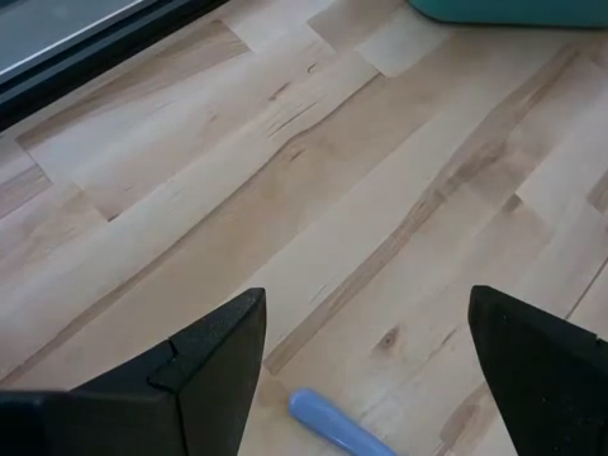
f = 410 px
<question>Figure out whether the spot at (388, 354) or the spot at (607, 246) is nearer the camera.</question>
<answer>spot at (388, 354)</answer>
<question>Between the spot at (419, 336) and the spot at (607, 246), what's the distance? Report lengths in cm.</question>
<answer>17.3</answer>
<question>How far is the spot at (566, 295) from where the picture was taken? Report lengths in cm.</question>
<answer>28.5</answer>
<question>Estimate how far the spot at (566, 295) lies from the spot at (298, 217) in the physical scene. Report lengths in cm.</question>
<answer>20.3</answer>
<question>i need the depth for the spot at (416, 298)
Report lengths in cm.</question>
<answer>27.4</answer>
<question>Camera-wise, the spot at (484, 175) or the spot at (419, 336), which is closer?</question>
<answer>spot at (419, 336)</answer>
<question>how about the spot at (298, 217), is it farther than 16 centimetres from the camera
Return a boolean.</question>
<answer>True</answer>
